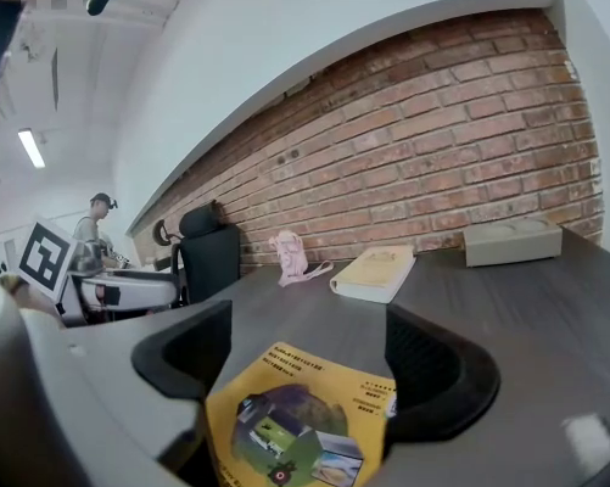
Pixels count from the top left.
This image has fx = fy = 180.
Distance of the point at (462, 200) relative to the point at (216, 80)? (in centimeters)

about 101.9 cm

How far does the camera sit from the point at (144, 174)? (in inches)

about 51.2 in

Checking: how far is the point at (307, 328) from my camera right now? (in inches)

about 15.3 in

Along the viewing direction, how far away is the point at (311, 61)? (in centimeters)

about 38.7 cm

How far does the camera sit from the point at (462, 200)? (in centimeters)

about 42.6 cm

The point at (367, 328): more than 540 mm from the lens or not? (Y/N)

N

